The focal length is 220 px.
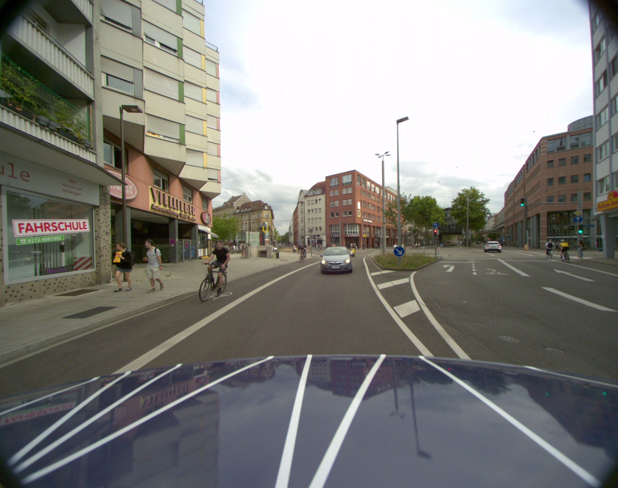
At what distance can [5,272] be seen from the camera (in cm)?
531

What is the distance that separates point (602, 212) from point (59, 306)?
33143mm

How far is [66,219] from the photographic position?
7728 millimetres

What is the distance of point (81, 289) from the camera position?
7449 millimetres

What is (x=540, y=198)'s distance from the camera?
133 feet

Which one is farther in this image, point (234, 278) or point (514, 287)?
point (234, 278)

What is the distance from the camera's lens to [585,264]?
16274 millimetres

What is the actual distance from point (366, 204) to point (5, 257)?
67.8m

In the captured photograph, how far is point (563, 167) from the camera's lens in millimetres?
37684

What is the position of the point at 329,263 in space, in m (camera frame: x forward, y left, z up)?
(11.94, -1.08, -0.95)

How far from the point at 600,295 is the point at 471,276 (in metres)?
4.01

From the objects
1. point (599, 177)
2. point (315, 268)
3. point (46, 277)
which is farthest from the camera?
point (599, 177)

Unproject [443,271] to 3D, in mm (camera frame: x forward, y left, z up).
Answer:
(12687, -7769, -1447)

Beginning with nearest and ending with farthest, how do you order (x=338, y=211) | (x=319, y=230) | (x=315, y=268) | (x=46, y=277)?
(x=46, y=277), (x=315, y=268), (x=338, y=211), (x=319, y=230)

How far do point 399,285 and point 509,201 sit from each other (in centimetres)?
9332

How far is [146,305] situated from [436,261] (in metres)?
20.2

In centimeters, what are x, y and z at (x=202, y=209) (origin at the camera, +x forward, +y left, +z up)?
(2268, 1128, 387)

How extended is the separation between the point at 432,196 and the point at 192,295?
232 ft

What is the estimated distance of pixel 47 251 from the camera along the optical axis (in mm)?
7033

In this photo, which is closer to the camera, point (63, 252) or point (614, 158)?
point (63, 252)

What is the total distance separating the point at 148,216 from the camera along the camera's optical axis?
15388 mm

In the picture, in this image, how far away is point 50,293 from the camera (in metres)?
6.43

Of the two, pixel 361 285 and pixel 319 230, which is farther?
pixel 319 230
